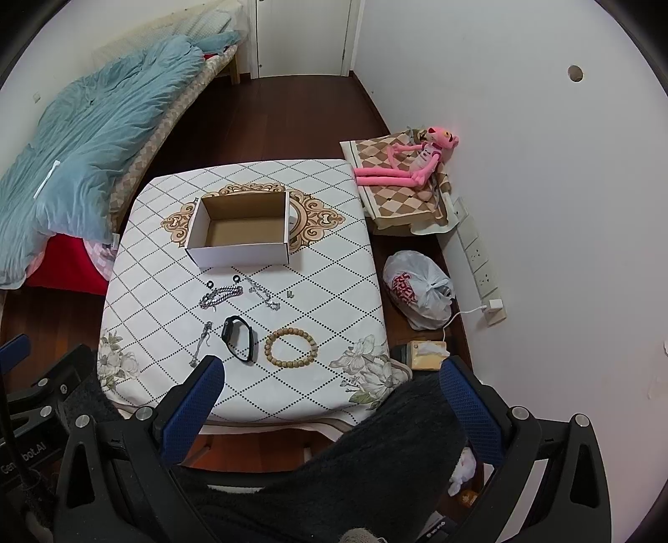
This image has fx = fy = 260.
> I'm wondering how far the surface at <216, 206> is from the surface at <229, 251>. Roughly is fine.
roughly 0.13 m
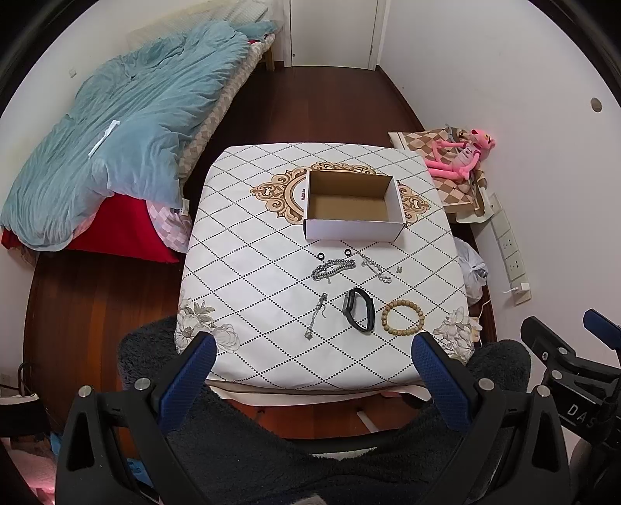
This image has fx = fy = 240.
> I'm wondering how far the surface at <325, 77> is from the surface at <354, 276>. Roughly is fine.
roughly 2.16 m
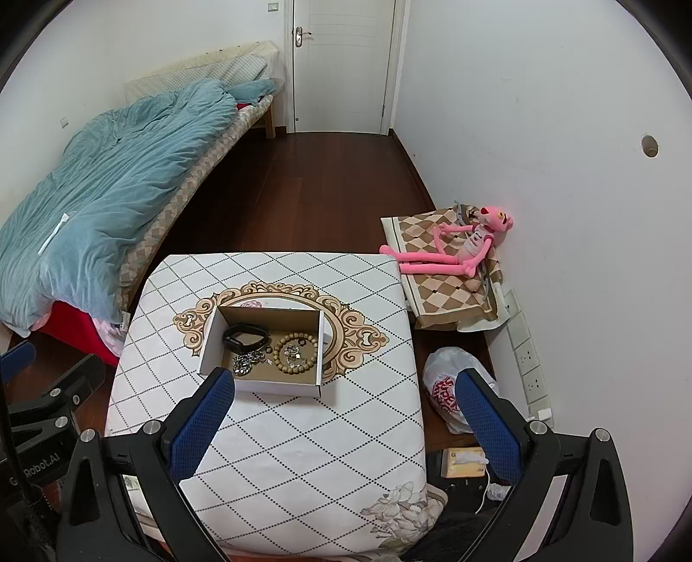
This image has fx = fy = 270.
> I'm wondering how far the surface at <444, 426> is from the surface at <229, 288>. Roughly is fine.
roughly 0.77 m
